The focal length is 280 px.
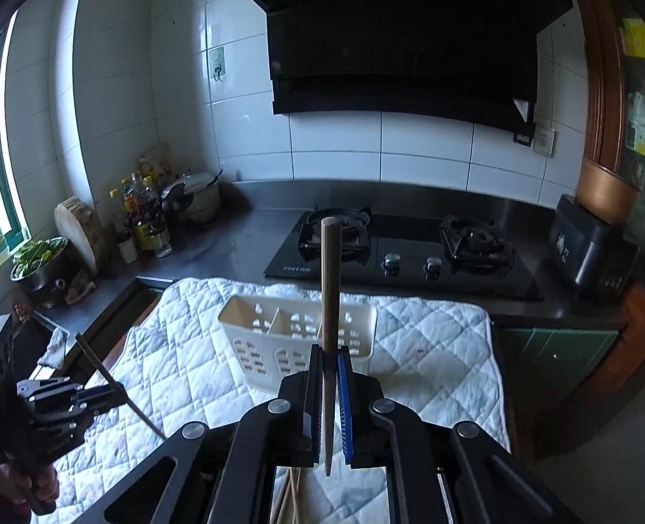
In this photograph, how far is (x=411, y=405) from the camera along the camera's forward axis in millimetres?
345

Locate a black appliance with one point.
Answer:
(594, 254)

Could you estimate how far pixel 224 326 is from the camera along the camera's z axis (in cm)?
31.9

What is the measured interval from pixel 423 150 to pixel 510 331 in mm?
658

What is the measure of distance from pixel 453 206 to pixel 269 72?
0.80m

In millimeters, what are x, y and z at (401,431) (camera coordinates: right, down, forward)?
(21, 44, 60)

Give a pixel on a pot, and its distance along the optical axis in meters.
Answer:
[199,201], 0.941 meters

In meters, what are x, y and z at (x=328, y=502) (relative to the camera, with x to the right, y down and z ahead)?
(0.006, 0.287, 0.235)

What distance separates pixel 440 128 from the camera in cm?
80.9

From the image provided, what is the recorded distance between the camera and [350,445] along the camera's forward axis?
62 mm

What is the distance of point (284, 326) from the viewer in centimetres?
37.2

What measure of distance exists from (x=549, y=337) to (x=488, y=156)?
0.65 meters

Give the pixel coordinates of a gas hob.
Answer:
(398,254)

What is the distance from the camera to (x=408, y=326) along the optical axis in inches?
19.12

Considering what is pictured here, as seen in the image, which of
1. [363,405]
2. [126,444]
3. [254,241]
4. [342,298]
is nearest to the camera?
[363,405]

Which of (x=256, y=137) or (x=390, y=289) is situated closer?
(x=390, y=289)

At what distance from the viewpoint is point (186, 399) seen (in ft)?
1.19

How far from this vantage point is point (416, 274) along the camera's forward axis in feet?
2.18

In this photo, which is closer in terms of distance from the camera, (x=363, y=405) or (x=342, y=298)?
(x=363, y=405)

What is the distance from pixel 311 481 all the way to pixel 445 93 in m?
1.00
